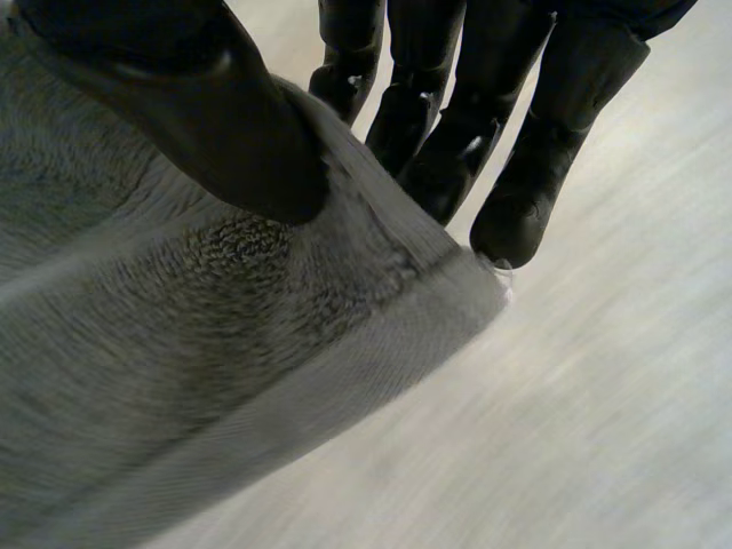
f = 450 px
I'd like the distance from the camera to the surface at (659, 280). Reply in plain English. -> Looking through the camera, the surface at (659, 280) is about 61 cm away.
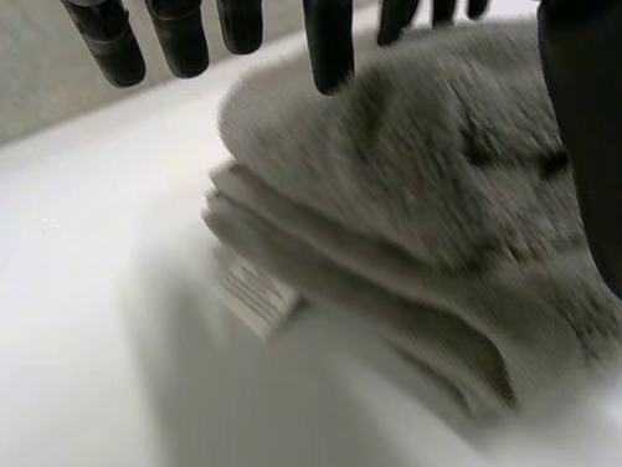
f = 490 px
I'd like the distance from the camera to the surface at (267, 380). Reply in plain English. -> Looking through the camera, the surface at (267, 380) is about 28 cm away.
